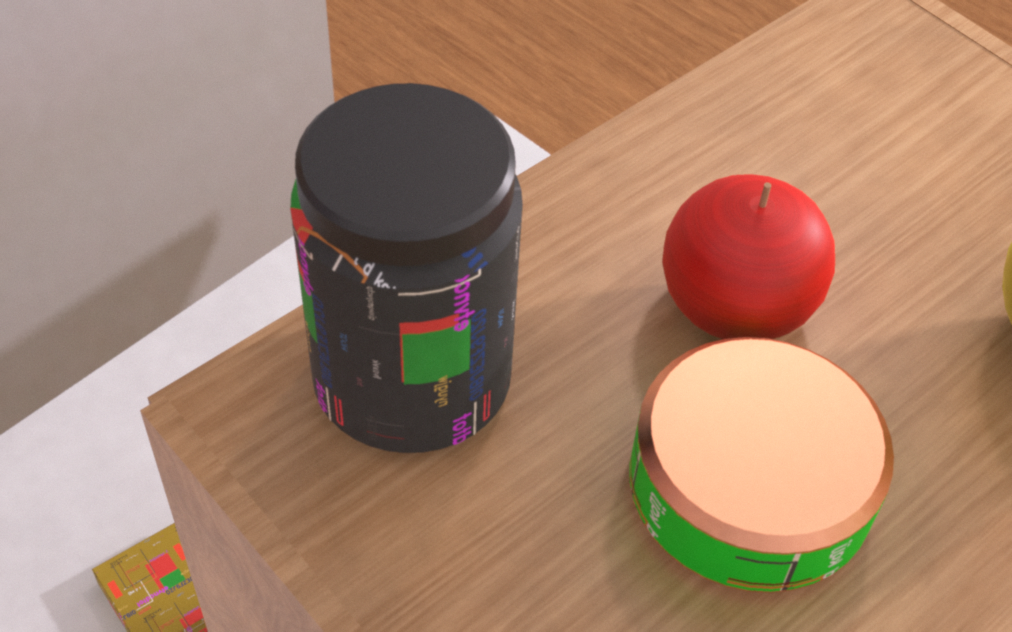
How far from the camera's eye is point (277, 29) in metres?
1.417

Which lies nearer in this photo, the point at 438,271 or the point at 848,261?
the point at 438,271

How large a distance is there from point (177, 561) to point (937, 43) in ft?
2.094

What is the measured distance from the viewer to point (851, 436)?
1.486ft

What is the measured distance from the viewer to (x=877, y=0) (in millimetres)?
649

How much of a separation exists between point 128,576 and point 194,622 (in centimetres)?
6.2

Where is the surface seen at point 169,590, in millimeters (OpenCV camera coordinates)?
(-239, 195, 974)

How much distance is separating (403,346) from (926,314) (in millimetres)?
220

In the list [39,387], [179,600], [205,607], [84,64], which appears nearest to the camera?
[205,607]

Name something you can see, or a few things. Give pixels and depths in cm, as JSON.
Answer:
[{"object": "can", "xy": [759, 464], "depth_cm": 44.5}]

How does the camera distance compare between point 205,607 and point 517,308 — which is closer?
point 517,308

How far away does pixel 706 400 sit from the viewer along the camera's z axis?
1.509 ft

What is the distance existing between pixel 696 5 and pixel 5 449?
2041mm

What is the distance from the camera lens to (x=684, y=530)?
441 mm

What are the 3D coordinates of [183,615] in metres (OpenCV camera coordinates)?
(-0.226, 0.210, 0.963)

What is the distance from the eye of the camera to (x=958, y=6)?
2833 millimetres

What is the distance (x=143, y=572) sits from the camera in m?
0.982

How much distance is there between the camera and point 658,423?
0.454 meters
